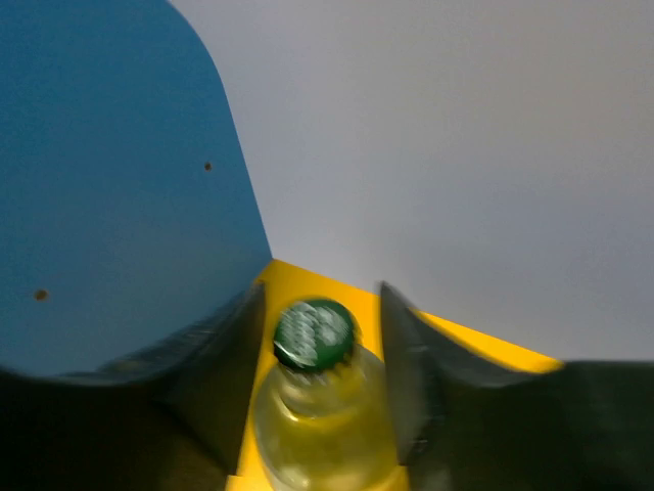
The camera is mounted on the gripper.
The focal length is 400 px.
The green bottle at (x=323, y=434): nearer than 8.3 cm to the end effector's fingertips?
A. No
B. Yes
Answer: B.
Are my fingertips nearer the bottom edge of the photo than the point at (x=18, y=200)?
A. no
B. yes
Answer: B.
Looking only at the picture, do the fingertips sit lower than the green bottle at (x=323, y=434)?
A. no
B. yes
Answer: A.
